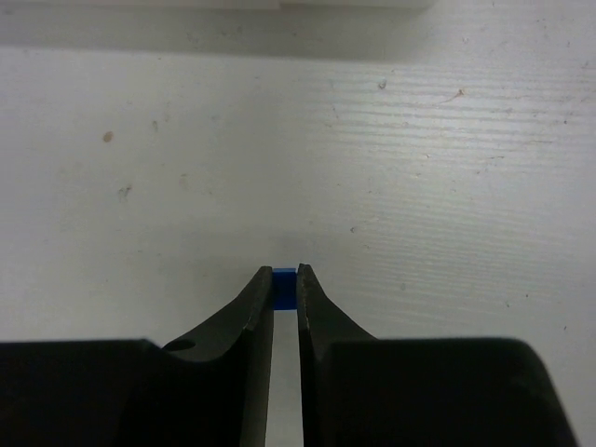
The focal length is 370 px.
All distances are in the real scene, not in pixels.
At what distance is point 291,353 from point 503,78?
0.151m

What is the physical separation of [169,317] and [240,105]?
10.5 centimetres

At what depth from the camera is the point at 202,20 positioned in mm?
165

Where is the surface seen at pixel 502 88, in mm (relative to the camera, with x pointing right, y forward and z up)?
(85, 152, 57)

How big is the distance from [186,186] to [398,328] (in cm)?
11.6

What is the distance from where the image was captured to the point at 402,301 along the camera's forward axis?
16.3 cm

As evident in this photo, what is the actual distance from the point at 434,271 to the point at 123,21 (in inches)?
7.18

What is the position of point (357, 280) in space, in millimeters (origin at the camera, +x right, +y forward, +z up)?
(26, 165, -24)

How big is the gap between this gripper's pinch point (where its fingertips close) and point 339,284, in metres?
0.030

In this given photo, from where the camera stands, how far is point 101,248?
179 mm

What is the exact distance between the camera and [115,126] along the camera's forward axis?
6.85 inches

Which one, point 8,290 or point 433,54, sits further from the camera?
point 8,290

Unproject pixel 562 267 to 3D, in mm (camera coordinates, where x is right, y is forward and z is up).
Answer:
(111, 154, -18)

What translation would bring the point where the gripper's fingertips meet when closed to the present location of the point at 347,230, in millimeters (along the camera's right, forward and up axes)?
(27, 15, 17)

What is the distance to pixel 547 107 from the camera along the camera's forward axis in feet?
0.495

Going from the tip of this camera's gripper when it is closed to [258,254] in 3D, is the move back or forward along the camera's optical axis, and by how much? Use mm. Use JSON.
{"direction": "forward", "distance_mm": 21}

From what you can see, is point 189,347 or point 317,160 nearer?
point 189,347

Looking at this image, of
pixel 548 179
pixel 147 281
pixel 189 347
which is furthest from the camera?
pixel 147 281

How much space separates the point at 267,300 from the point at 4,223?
0.160 meters

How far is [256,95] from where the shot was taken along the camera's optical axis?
16.5 cm

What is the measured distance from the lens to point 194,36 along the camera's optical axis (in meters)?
0.166

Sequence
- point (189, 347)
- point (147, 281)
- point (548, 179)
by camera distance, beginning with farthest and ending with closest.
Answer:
point (147, 281)
point (548, 179)
point (189, 347)

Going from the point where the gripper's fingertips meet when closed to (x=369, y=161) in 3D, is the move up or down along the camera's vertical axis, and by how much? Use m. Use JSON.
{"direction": "up", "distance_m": 0.047}

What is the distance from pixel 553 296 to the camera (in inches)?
6.12

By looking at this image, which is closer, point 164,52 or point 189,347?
point 189,347

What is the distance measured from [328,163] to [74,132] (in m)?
0.124

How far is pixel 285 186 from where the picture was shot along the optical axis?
6.54 inches
